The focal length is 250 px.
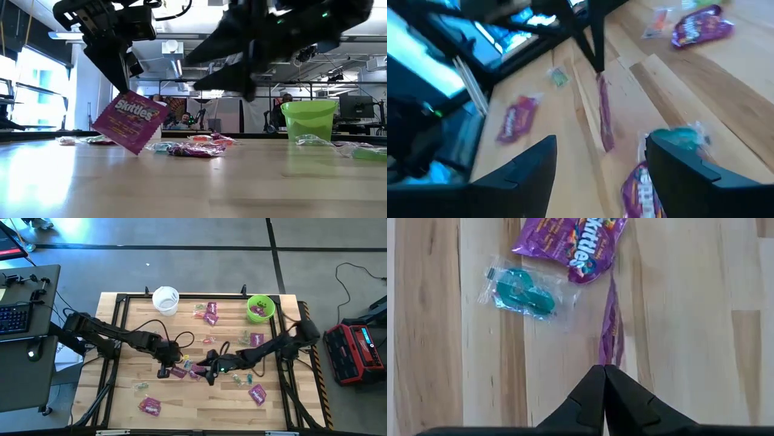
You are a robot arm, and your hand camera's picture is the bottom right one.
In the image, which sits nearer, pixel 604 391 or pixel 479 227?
pixel 604 391

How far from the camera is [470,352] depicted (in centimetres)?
17.9

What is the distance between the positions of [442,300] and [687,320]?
19.5cm

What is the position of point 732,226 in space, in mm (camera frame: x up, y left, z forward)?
(93, -142, 233)

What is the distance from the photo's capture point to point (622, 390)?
0.078 m

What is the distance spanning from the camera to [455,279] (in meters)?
0.183

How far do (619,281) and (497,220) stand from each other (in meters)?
0.107

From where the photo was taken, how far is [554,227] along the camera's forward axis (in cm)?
19.4

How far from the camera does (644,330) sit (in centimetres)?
20.5

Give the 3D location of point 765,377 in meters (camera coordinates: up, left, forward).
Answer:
(-0.045, -0.166, 0.220)

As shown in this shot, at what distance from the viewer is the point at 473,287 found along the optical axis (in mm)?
185

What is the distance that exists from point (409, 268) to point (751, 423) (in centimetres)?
30.1

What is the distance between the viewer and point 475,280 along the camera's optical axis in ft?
0.609

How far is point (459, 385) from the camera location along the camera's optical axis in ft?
0.575

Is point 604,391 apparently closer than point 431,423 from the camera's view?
Yes

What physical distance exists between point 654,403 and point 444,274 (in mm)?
175

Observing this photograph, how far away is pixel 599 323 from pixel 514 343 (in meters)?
0.067

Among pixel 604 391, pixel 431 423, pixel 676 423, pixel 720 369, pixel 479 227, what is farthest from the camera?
pixel 720 369

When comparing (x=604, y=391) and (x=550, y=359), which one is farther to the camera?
(x=550, y=359)

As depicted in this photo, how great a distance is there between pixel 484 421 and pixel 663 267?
0.615 ft

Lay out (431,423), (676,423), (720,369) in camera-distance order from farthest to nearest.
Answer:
1. (720,369)
2. (431,423)
3. (676,423)

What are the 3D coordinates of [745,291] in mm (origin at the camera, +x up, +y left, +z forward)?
(33, -152, 227)

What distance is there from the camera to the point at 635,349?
202 millimetres
